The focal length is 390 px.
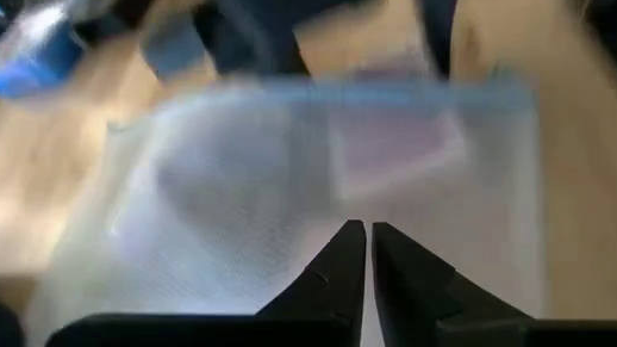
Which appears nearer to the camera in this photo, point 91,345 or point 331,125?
point 91,345

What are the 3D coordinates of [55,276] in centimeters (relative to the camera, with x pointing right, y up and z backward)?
(-20.0, -8.1, -31.6)

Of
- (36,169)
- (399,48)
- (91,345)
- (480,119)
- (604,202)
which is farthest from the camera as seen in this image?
(36,169)

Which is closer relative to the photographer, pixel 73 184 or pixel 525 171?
pixel 525 171

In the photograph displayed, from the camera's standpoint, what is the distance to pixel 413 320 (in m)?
0.067

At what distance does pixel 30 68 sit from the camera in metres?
0.507

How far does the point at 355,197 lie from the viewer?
0.704 ft

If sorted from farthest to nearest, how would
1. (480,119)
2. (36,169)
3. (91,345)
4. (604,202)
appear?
(36,169) → (480,119) → (604,202) → (91,345)

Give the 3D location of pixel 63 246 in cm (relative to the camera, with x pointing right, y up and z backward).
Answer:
(-20.3, -6.1, -33.2)

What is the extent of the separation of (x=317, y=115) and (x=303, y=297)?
0.632 ft

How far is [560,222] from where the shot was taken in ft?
0.549

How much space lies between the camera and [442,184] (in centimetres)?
20.0

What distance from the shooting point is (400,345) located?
0.246 ft

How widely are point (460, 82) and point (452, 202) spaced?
7.6cm

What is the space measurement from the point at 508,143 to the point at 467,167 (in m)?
0.024

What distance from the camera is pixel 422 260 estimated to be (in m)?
0.080

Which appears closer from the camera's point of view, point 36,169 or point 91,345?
point 91,345

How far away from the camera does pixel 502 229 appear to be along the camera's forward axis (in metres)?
0.177

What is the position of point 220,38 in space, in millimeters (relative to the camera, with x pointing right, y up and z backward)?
(-41, 63, -183)

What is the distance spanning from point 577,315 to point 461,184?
7.6 cm

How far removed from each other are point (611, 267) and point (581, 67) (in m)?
0.111

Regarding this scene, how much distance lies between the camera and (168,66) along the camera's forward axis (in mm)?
189

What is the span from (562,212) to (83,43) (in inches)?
22.53
